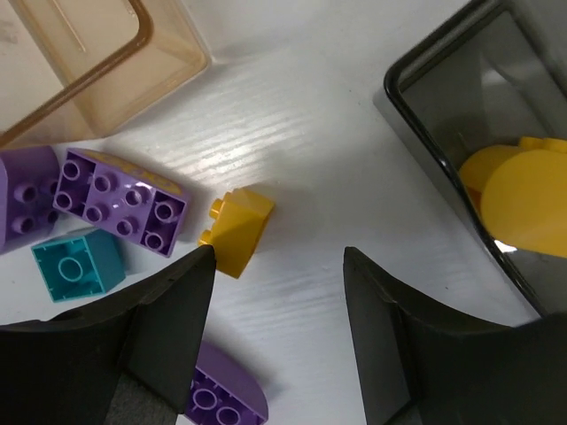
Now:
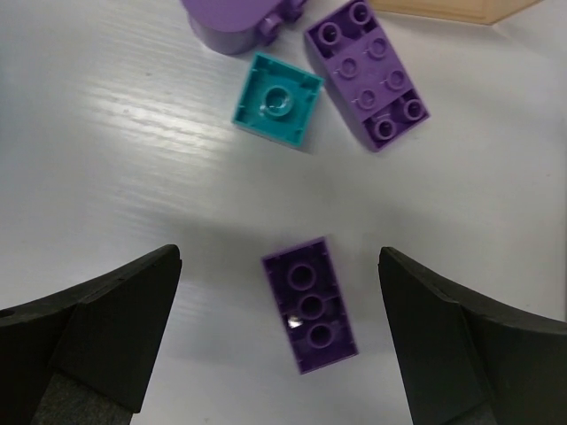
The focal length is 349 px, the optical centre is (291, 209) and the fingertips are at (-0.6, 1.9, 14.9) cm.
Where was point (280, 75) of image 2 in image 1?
[60, 250]
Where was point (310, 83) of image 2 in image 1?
[79, 243]
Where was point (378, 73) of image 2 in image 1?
[119, 201]
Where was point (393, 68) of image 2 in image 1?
[126, 190]
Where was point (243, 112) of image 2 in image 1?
[57, 291]
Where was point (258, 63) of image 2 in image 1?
[38, 254]
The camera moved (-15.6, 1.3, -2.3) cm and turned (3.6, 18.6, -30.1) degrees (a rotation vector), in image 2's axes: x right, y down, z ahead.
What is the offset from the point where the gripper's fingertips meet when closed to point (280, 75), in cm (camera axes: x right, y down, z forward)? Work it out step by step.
Same point in image 1: (60, 250)
Lens distortion: small
With the camera's turn undone = (60, 250) rotated by (-3.6, -18.6, 30.1) degrees = (-141, 89)
Shift in x = -141 - 280 = -421 px
Pixels from centre = -141 - 291 = -432 px
Depth = (focal length * move right - pixels from centre * move ahead) / shift = (349 * (-15.6) - (-432) * (-2.3)) / (-421) = (-5444.4 - 993.6) / (-421) = -6438 / (-421) = 15.3 cm
Right of the camera = (x - centre x) * depth / focal length = (280 - 291) * 15.3 / 349 = -0.5 cm
Down from the camera = (y - centre y) * depth / focal length = (75 - 209) * 15.3 / 349 = -5.9 cm
Offset = (right, down, depth) - fingertips = (-0.5, -5.9, 15.3) - (-0.6, 1.9, 14.9) = (0.1, -7.8, 0.4) cm
Between the fingers? no
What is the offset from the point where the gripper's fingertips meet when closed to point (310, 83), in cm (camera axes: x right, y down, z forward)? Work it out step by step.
Same point in image 1: (79, 243)
Lens distortion: small
With the camera's turn undone = (79, 243) rotated by (-3.6, -18.6, 30.1) degrees = (-106, 96)
Shift in x = -106 - 310 = -416 px
Pixels from centre = -106 - 291 = -397 px
Depth = (focal length * move right - pixels from centre * move ahead) / shift = (349 * (-15.6) - (-397) * (-2.3)) / (-416) = (-5444.4 - 913.1) / (-416) = -6357.5 / (-416) = 15.3 cm
Right of the camera = (x - centre x) * depth / focal length = (310 - 291) * 15.3 / 349 = 0.8 cm
Down from the camera = (y - centre y) * depth / focal length = (83 - 209) * 15.3 / 349 = -5.5 cm
Offset = (right, down, depth) - fingertips = (0.8, -5.5, 15.3) - (-0.6, 1.9, 14.9) = (1.4, -7.4, 0.4) cm
Between the fingers? no
